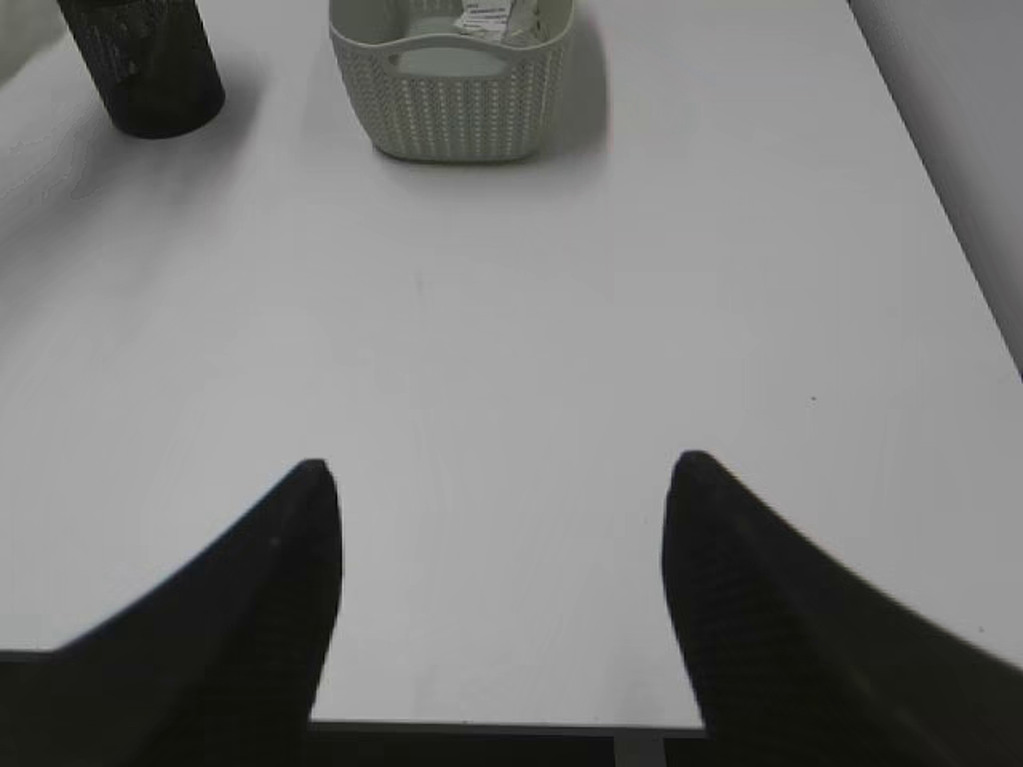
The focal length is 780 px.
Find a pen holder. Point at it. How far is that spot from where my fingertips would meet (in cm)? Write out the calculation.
Where the fingertips would meet: at (507, 518), depth ≈ 12.1 cm
Pen holder: at (141, 66), depth ≈ 49.4 cm
Ahead = object depth − fingertip depth = 49.4 − 12.1 = 37.3 cm
Right of the fingertips ≈ -23.2 cm
Down from the fingertips ≈ -20.5 cm
Straight-line distance = √(ahead² + right² + down²) = √(37.3² + (-23.2)² + (-20.5)²) = 48.5 cm
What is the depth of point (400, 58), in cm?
46.3
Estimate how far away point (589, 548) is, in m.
0.348
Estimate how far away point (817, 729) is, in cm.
7.0
